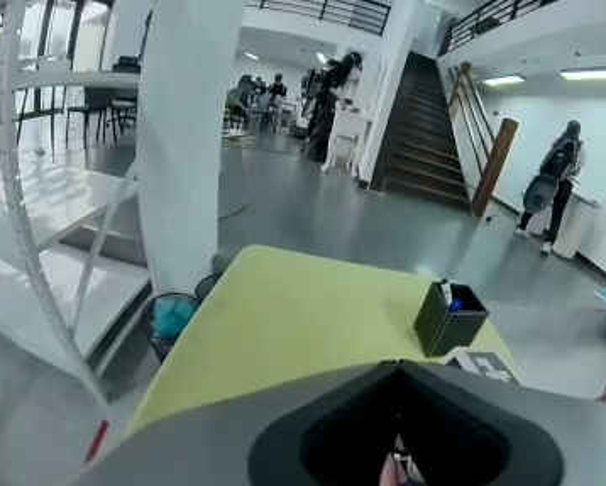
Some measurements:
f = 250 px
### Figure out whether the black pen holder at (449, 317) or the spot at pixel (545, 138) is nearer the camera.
The black pen holder at (449, 317).

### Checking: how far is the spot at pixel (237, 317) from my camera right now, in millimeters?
460 millimeters.

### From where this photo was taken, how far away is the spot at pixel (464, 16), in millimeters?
3570 millimeters.

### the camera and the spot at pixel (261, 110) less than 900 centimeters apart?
Yes.

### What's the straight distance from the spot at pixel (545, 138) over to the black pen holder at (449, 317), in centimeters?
404.9 centimeters.

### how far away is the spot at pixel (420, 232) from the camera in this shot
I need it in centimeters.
187.6 centimeters.

